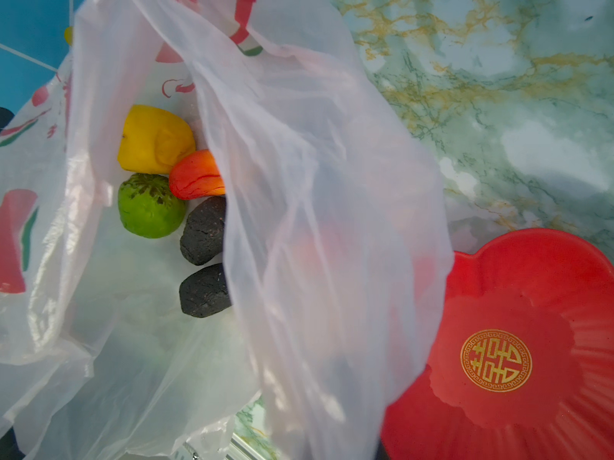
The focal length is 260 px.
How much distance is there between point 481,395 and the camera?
0.779 feet

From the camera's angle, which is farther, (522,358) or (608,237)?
(522,358)

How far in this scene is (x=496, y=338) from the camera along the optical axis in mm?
224

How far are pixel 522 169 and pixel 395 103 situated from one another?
0.400 ft

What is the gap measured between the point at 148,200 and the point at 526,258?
0.361 meters

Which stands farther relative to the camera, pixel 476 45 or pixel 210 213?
pixel 210 213

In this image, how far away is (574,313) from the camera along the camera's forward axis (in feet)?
0.623

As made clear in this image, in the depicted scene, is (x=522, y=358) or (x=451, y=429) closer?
(x=522, y=358)

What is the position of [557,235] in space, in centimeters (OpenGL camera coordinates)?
(16.9, -0.4, -15.5)

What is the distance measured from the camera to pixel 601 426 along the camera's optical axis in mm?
188

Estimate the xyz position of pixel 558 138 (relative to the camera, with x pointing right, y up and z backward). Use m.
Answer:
(0.204, 0.070, -0.183)

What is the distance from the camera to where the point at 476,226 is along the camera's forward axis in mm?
217

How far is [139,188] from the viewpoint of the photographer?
30.1 centimetres

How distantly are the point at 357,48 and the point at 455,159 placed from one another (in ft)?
0.441

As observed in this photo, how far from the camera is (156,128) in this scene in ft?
0.945

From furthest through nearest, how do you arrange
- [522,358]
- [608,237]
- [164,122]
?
1. [164,122]
2. [522,358]
3. [608,237]

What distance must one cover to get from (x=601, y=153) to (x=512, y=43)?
0.108 meters

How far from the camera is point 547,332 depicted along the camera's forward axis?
0.206 meters

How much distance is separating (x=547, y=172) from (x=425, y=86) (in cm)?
12.3

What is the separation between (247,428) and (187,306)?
19.8cm

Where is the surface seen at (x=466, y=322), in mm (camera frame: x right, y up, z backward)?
(154, -84, -233)

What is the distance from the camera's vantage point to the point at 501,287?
0.215m

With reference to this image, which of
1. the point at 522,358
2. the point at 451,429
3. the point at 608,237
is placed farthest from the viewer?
the point at 451,429
